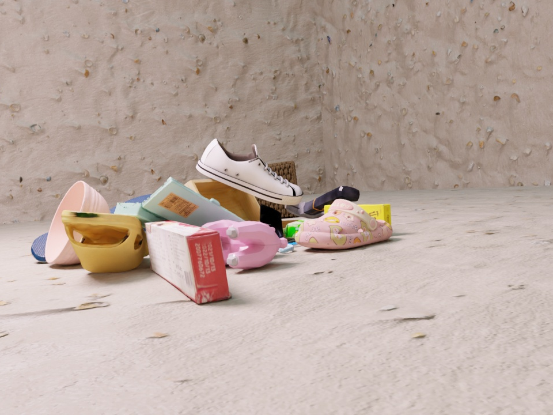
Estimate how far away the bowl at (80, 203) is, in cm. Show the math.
Edge pixels: (95, 189), (50, 263)
Physical size parallel to the image plane ≈ 15.4 cm
Size in pixels = √((95 - 50)² + (263 - 189)²) = 87 px
Focal length ≈ 530 px
Distance from the camera = focal length × physical size / size in pixels = 530 × 15.4 / 87 = 93.8 cm
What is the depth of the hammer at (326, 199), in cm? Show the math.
Edge pixels: (293, 214), (358, 190)
Physical size parallel to the image plane ≈ 15.7 cm
Size in pixels = √((358 - 293)² + (214 - 190)²) = 69 px
Distance from the camera = focal length × physical size / size in pixels = 530 × 15.7 / 69 = 120.6 cm
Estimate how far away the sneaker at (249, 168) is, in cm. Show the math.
Edge pixels: (202, 153), (302, 193)
Physical size parallel to the image plane ≈ 23.8 cm
Size in pixels = √((302 - 202)² + (193 - 153)²) = 108 px
Distance from the camera = focal length × physical size / size in pixels = 530 × 23.8 / 108 = 116.8 cm
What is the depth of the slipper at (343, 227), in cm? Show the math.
Edge pixels: (296, 232), (392, 232)
Physical size parallel to the image plane ≈ 16.4 cm
Size in pixels = 392 - 296 = 96 px
Distance from the camera = focal length × physical size / size in pixels = 530 × 16.4 / 96 = 90.5 cm
